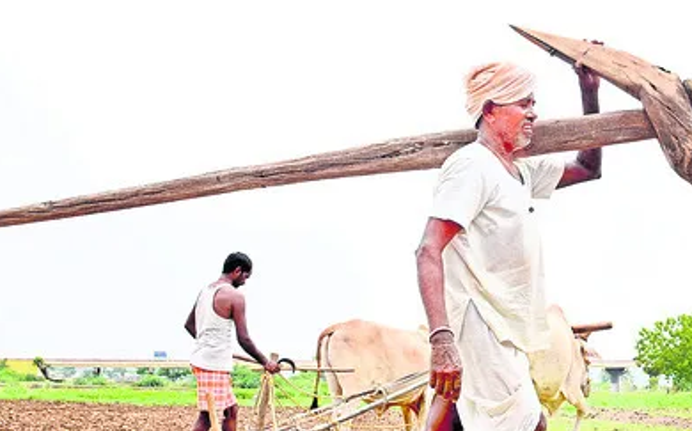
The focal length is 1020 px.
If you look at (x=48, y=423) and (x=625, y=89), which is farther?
(x=48, y=423)

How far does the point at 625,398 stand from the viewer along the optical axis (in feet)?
77.4

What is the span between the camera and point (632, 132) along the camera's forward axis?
15.5 feet

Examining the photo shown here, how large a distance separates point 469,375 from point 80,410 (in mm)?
17572

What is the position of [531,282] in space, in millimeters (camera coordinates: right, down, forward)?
(766, 278, 4162)

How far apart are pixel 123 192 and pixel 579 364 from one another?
739 cm

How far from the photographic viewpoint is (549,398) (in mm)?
10665

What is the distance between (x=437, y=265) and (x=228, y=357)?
5.24 m

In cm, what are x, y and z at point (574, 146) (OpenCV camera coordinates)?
(107, -32, 473)

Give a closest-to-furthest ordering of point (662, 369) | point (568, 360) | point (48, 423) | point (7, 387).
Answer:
point (568, 360), point (48, 423), point (7, 387), point (662, 369)

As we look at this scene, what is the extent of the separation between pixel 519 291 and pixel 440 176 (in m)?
0.57

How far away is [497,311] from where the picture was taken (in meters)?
4.13

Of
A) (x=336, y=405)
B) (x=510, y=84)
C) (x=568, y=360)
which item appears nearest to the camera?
(x=510, y=84)

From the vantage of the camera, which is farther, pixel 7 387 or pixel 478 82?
pixel 7 387

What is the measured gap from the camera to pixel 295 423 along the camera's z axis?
9.74m

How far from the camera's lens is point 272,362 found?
8.78 meters

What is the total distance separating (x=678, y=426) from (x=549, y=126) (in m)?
13.7

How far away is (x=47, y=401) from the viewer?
2403 centimetres

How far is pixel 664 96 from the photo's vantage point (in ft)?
15.5

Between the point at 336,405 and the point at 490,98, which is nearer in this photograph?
the point at 490,98

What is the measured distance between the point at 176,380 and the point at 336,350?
27462 mm

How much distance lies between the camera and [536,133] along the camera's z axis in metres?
4.68

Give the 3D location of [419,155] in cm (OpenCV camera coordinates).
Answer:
(35, -29, 484)
